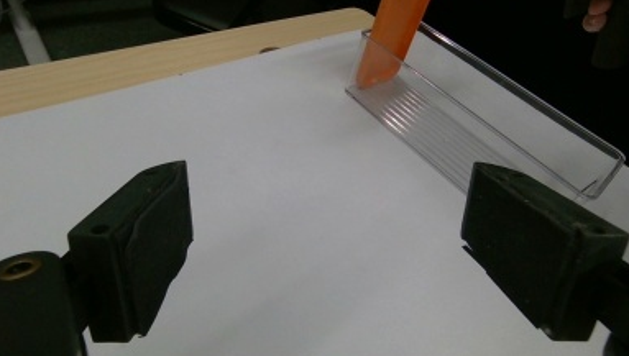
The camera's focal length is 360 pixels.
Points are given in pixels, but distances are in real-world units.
The distance from the spot at (294, 312) to the spot at (401, 297) is 83mm.
The spot at (401, 297) and the spot at (261, 109) differ in depth, and the closer of them is the spot at (401, 297).
The spot at (404, 197) appears at a camera distance of 338mm.
